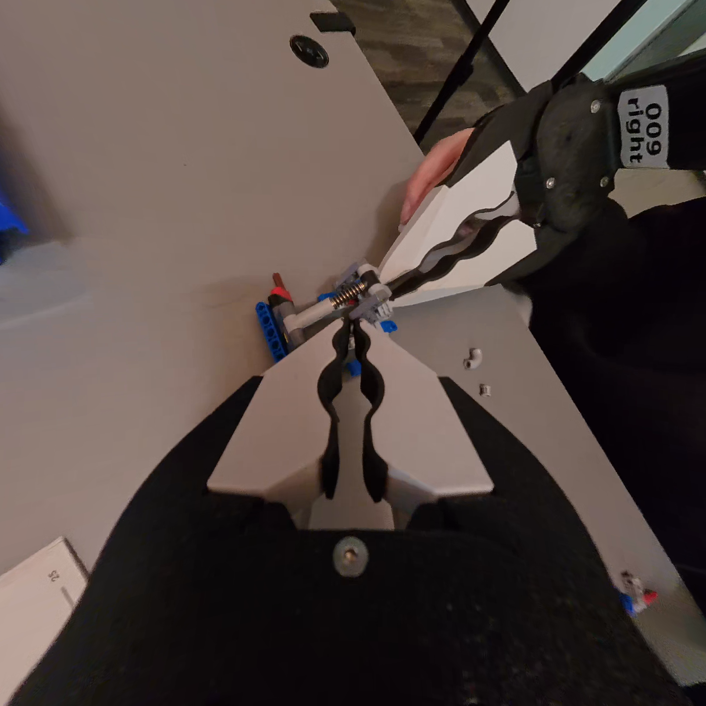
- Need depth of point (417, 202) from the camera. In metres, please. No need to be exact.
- 0.19 metres
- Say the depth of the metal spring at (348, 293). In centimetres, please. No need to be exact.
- 15 centimetres
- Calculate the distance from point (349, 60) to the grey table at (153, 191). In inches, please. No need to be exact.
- 9 inches
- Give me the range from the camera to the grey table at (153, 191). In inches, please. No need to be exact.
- 7 inches
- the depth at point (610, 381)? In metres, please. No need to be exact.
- 0.27 metres
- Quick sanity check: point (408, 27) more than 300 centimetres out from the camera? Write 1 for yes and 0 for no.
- 0
